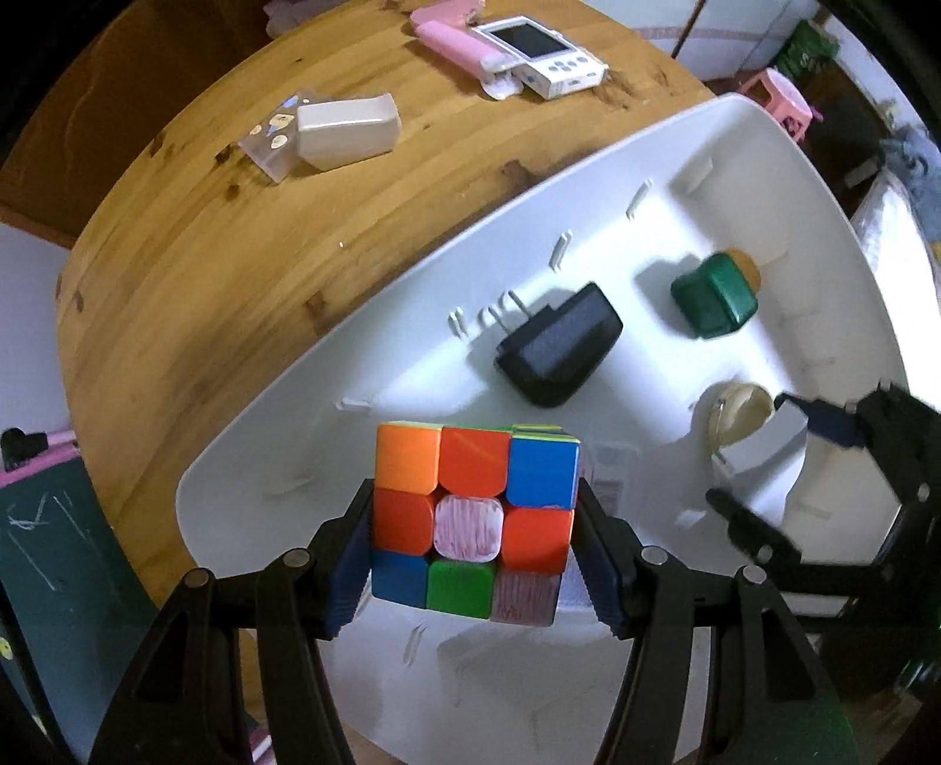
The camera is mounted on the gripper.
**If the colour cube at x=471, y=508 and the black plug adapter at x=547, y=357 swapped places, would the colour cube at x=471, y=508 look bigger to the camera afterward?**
no

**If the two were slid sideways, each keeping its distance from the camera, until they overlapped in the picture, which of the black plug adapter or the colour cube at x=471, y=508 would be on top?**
the colour cube

